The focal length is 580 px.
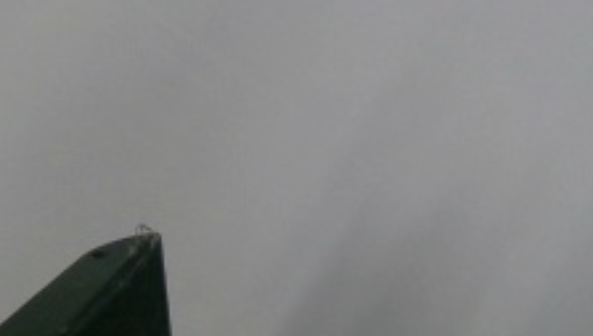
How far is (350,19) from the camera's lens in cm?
17.3

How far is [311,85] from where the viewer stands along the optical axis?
16.9cm

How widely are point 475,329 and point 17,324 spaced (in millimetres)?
107

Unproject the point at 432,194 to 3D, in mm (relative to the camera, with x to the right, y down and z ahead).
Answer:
(37, 7, 152)

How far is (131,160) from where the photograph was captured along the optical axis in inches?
6.85

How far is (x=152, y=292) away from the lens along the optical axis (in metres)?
0.090

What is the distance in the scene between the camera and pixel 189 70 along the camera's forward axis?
0.587ft

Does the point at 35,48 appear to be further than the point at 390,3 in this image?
Yes

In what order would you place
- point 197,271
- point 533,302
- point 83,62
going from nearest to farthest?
point 533,302
point 197,271
point 83,62

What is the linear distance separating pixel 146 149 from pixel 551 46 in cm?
11.9

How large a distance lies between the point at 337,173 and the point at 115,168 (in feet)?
0.216

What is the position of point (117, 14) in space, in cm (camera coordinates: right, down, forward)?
(-5.5, -4.7, 19.0)

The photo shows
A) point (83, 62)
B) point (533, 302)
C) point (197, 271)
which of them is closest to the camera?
point (533, 302)

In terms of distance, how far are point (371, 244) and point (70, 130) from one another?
0.322 feet

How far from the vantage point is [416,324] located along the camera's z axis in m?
0.143

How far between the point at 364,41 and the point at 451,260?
68 millimetres

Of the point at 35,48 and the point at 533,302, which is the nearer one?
the point at 533,302

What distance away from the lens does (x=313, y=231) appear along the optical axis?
0.511 ft

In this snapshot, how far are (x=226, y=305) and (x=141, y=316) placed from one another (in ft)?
0.231

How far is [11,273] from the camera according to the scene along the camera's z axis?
0.560 feet

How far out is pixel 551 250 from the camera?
5.56 inches

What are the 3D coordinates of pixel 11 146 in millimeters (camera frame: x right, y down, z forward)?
(-86, -6, 184)

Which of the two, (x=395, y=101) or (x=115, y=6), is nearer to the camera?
(x=395, y=101)
